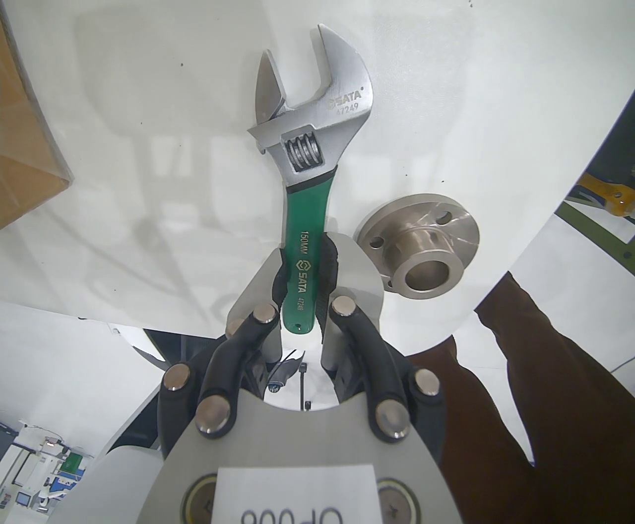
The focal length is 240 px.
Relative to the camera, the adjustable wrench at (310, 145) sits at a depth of 9 centimetres.
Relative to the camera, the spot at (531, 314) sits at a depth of 47 centimetres.
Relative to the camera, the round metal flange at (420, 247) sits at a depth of 10 centimetres.
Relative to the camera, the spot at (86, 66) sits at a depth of 8 centimetres.
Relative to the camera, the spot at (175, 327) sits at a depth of 18 centimetres.
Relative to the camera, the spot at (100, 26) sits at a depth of 7 centimetres.
